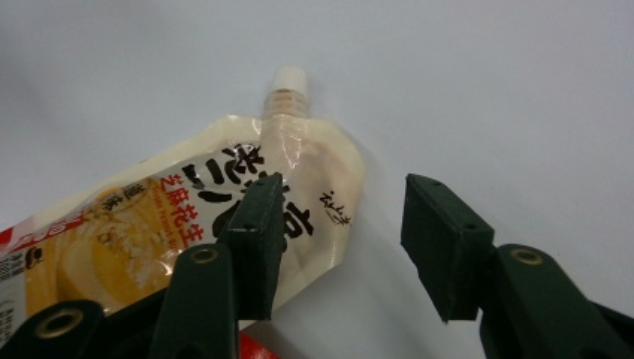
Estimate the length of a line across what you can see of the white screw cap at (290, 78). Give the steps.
Physical size ≈ 1.9 cm
Edges: (273, 75), (307, 82)
Apparent size = √((307 - 273)² + (82 - 75)²) = 35 px
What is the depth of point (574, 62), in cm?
18.0
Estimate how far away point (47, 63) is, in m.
0.18
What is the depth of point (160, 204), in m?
0.12
